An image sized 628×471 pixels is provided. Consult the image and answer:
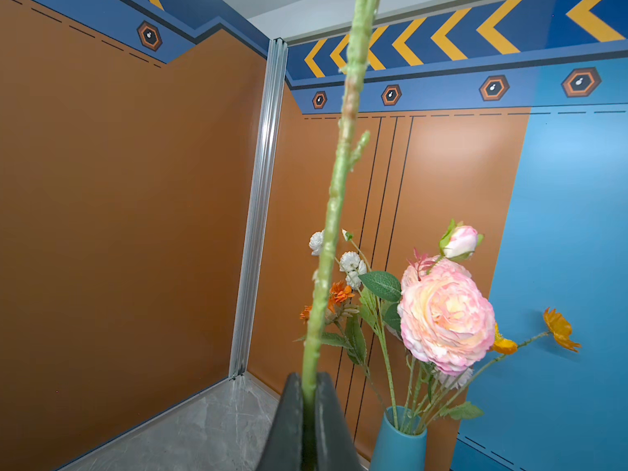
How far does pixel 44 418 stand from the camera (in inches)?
20.55

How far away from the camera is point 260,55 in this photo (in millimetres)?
756

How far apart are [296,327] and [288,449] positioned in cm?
76.3

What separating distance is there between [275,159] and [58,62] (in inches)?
19.56

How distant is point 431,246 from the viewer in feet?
1.932

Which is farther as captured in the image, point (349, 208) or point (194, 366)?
point (194, 366)

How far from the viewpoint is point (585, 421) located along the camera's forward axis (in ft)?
1.529

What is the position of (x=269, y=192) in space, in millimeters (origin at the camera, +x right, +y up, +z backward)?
(-137, 125, -841)

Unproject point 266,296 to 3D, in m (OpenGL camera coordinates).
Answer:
(-0.149, -0.176, -0.861)

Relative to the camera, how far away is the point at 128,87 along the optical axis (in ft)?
1.699

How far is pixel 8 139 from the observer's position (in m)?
0.407

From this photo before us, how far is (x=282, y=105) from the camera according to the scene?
805 millimetres

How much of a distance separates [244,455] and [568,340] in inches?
25.16

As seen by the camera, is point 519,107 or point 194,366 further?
point 194,366

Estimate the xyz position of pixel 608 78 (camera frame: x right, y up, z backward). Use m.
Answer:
(0.459, 0.229, -0.434)

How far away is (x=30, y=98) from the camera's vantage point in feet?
1.365

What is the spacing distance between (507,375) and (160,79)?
871mm

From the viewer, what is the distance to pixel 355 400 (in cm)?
69.7

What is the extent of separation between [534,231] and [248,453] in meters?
0.713

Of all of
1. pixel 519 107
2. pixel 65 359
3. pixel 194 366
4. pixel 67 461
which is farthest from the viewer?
pixel 194 366

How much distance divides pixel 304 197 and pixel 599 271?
0.599m

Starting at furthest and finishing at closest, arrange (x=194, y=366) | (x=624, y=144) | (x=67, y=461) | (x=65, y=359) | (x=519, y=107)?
(x=194, y=366) > (x=67, y=461) > (x=65, y=359) > (x=519, y=107) > (x=624, y=144)

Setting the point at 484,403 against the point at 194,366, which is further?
the point at 194,366
